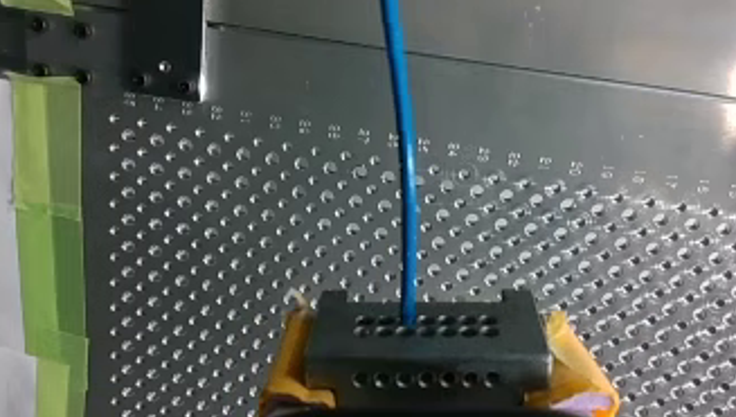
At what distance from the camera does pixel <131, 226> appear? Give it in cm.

49.8

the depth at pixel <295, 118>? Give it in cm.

45.6

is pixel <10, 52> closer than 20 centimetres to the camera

No

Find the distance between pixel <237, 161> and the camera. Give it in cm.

47.1

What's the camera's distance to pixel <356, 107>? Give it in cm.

44.7

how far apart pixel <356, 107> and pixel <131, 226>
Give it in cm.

18.6

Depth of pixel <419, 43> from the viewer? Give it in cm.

42.9

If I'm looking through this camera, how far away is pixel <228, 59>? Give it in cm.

45.4

